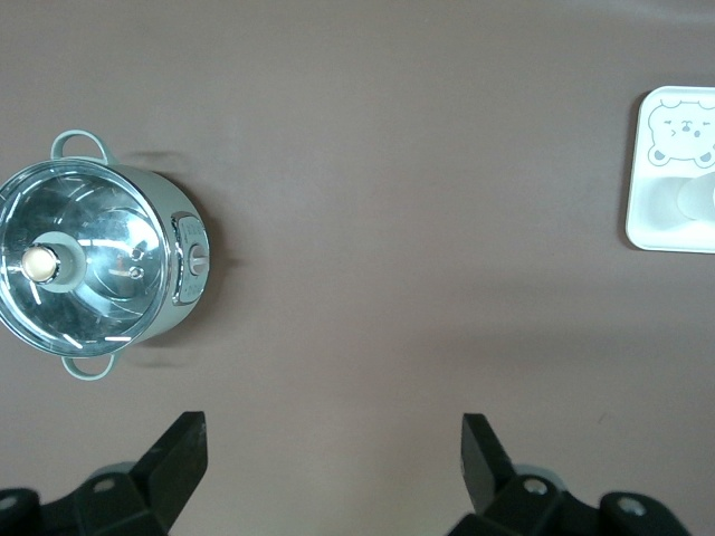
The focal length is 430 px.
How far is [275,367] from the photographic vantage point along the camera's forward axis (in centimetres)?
66.0

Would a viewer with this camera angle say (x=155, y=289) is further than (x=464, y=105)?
No

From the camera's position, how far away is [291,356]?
657mm

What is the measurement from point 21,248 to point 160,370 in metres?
0.251

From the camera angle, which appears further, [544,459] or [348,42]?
[544,459]

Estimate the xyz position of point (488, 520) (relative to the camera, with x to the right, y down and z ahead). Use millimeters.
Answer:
(27, 52, 90)

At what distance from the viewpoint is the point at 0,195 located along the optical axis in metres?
0.519

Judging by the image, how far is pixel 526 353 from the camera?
0.638 m

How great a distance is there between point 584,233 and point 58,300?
723 mm

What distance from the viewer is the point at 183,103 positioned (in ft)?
2.054

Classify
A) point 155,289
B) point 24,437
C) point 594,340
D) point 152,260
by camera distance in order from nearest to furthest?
1. point 155,289
2. point 152,260
3. point 594,340
4. point 24,437

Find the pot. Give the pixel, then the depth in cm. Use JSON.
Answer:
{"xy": [96, 265], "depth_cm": 60.2}

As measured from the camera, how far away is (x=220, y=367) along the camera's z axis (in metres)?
0.665

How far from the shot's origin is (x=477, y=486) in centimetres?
13.3

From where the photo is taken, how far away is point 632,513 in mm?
94

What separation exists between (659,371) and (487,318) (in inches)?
10.40

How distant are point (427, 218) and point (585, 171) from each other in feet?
0.760

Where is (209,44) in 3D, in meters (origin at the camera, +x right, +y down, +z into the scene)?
(-0.217, -0.328, 0.615)
